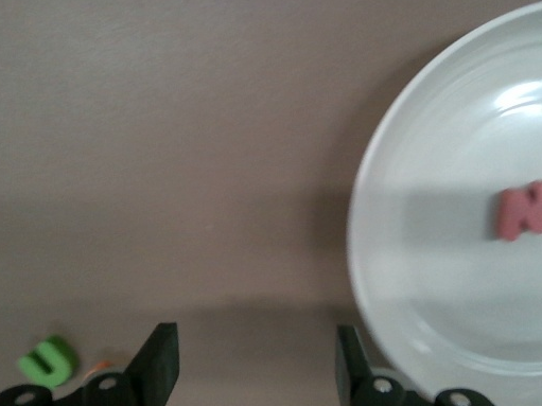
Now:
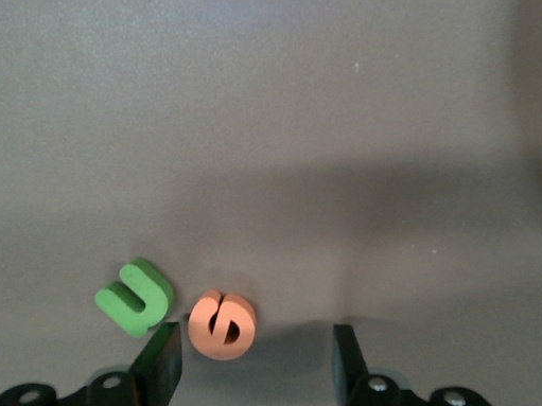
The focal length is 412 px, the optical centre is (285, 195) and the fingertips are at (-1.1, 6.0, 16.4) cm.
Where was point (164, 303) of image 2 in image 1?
[68, 369]
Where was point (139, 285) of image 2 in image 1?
[50, 356]
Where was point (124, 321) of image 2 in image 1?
[37, 380]
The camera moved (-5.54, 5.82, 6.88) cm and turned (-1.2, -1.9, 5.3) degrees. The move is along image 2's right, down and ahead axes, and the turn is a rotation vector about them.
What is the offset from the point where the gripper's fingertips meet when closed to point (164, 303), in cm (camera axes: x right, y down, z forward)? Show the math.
In image 1: (68, 369)
Lens distortion: small
Without the rotation = (68, 369) rotated by (1.2, 1.9, -5.3) degrees = (103, 374)
Shift in y = 374 - 303 = 71 px
Pixels from centre = 374 - 195 = 179 px
Depth = (focal length · move down - pixels from centre · move ahead) / shift = (412 · 5.82 - 179 · 6.88) / 71 = (2397.84 - 1231.52) / 71 = 1166.32 / 71 = 16.4 cm
Right of the camera = (x - centre x) · depth / focal length = (164 - 285) · 16.4 / 412 = -4.8 cm
Down from the camera = (y - centre y) · depth / focal length = (303 - 195) · 16.4 / 412 = 4.3 cm
Offset = (right, down, depth) - fingertips = (-4.8, 4.3, 16.4) - (-1.1, 6.0, 16.4) = (-3.7, -1.7, 0.0) cm
Would closing now pinch that exact spot? maybe
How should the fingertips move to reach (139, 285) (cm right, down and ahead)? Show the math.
In image 1: (50, 356)
Lens distortion: small
Without the rotation = (50, 356) rotated by (1.2, 1.9, -5.3) degrees = (85, 363)
Shift in y = 363 - 285 = 78 px
Pixels from centre = 363 - 195 = 168 px
Depth = (focal length · move down - pixels from centre · move ahead) / shift = (412 · 5.82 - 168 · 6.88) / 78 = (2397.84 - 1155.84) / 78 = 1242 / 78 = 15.9 cm
Right of the camera = (x - centre x) · depth / focal length = (139 - 285) · 15.9 / 412 = -5.6 cm
Down from the camera = (y - centre y) · depth / focal length = (285 - 195) · 15.9 / 412 = 3.5 cm
Offset = (right, down, depth) - fingertips = (-5.6, 3.5, 15.9) - (-1.1, 6.0, 16.4) = (-4.5, -2.5, -0.5) cm
Would closing now pinch that exact spot? no
